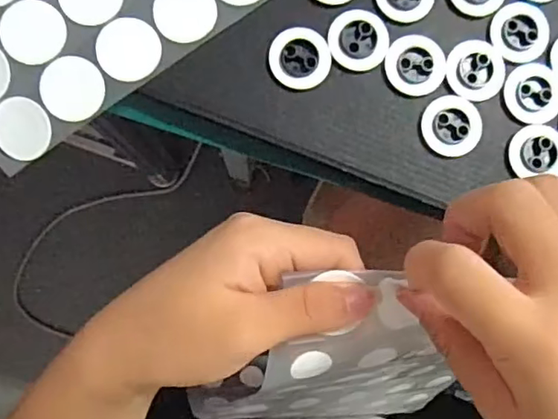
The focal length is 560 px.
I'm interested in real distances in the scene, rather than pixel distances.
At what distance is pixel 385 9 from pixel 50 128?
0.164m

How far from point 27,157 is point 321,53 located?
0.145 meters

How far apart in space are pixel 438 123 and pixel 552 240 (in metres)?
0.103

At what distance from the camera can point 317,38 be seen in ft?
0.862

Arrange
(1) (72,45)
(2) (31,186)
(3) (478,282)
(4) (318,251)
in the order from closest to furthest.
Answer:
(3) (478,282) < (4) (318,251) < (1) (72,45) < (2) (31,186)

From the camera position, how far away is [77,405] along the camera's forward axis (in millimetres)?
222

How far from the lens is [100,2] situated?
0.261 meters

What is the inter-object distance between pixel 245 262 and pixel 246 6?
128 mm

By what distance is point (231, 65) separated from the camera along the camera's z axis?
264 millimetres

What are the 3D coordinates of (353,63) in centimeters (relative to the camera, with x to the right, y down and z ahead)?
(3.5, -6.8, 26.4)

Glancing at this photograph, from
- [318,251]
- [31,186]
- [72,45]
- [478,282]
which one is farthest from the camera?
[31,186]

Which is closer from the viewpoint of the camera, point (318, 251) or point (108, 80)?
point (318, 251)

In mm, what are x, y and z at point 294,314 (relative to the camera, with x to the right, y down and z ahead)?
(6, 39, 204)

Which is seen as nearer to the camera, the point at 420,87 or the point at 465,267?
the point at 465,267

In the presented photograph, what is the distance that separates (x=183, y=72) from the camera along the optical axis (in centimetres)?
26.5

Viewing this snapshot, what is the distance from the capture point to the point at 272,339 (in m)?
0.204

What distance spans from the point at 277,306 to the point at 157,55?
13.3 cm

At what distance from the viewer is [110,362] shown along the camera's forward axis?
0.702 ft

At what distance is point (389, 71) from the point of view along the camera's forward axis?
0.264 metres

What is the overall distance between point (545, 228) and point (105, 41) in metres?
0.201

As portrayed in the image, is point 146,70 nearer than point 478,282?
No

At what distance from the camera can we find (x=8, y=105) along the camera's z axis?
0.861ft

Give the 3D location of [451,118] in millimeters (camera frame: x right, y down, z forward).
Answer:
(81, -42, 262)
